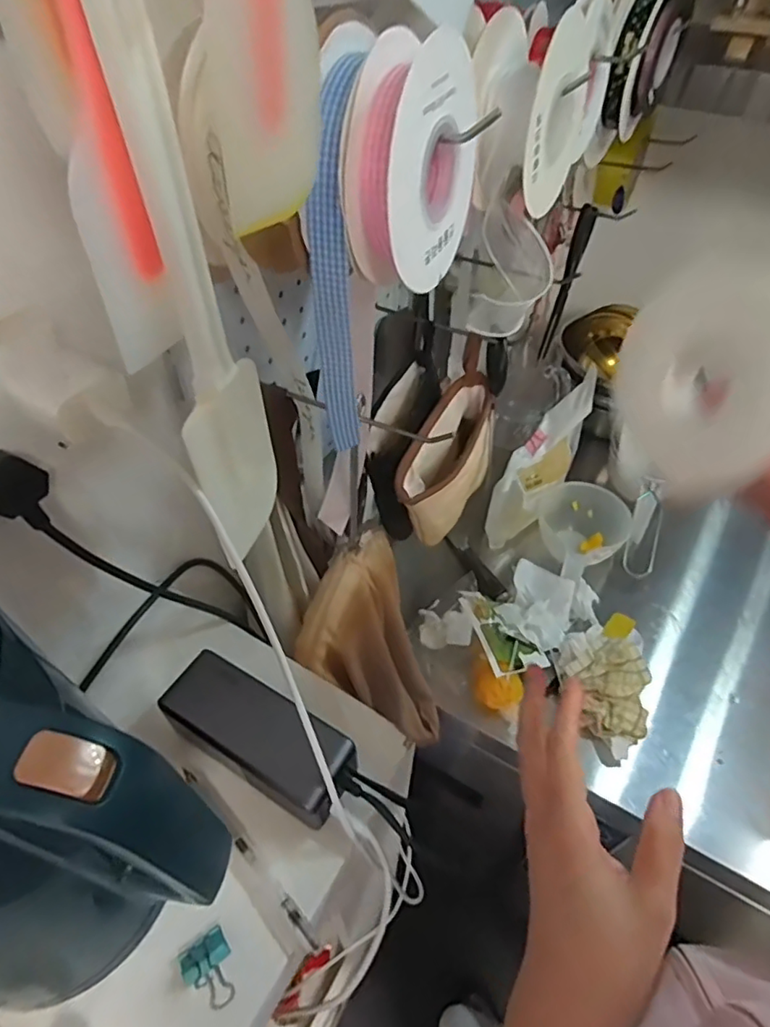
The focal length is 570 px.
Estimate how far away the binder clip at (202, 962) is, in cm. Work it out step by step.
Endpoints: (218, 924), (218, 1010)
Real size ≈ 5.1 cm
Apparent size = 1010 - 924 = 86 px
Distance = focal length × real size / apparent size = 570 × 5.1 / 86 = 33.8 cm
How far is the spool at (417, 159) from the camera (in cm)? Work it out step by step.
Endpoints: (447, 26), (380, 287)
Real size ≈ 12.5 cm
Apparent size = √((447 - 380)² + (287 - 26)²) = 269 px
Distance = focal length × real size / apparent size = 570 × 12.5 / 269 = 26.5 cm
